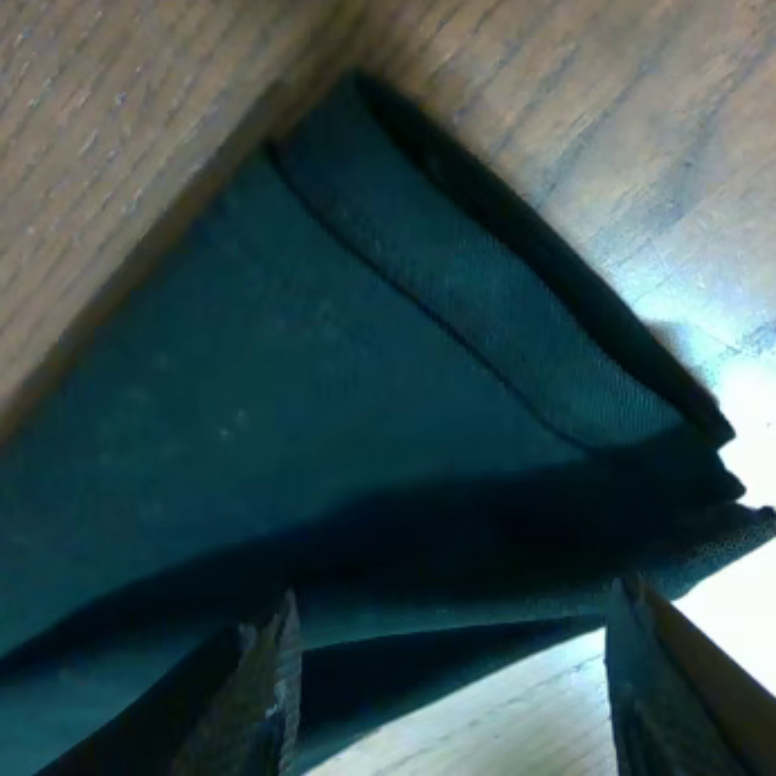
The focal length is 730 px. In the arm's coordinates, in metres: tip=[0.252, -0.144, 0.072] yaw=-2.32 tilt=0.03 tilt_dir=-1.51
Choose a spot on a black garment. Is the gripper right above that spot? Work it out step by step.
Black garment: pixel (372, 419)
Going straight down, the gripper lands at: (442, 381)
Error right in the picture ~ -0.017 m
Error up in the picture ~ -0.010 m
Picture right, in the arm's axes = (cos(yaw), sin(yaw)) = (cos(-2.32), sin(-2.32)) = (-0.681, -0.732)
Picture up, in the arm's axes = (-sin(yaw), cos(yaw)) = (0.732, -0.681)
Move = error right * picture right + error up * picture up = -0.017 * (-0.681, -0.732) + (-0.010) * (0.732, -0.681) = (0.004, 0.019) m
Target = tip + move = (0.252, -0.144) + (0.004, 0.019) = (0.256, -0.125) m
Length of the move = sqrt(0.004**2 + 0.019**2) = 0.019 m
Lined up (within 0.02 m)? 0.019 < 0.02, so yes
